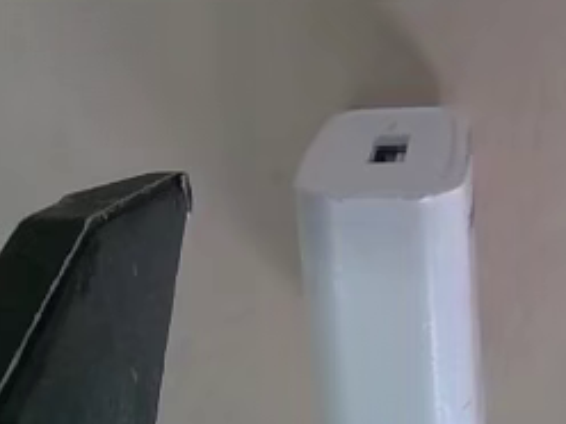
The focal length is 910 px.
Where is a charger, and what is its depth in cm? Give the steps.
Location: (391, 292)
Opposite edges: (314, 317), (476, 309)
Size in the image = √((476 − 314)² + (317 − 309)²) = 162 px
Actual size ≈ 2.2 cm
Depth = focal length × actual size / size in the image = 910 × 2.2 / 162 = 12.4 cm
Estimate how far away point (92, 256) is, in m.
0.075
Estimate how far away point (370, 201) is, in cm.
11.5
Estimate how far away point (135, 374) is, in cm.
8.5
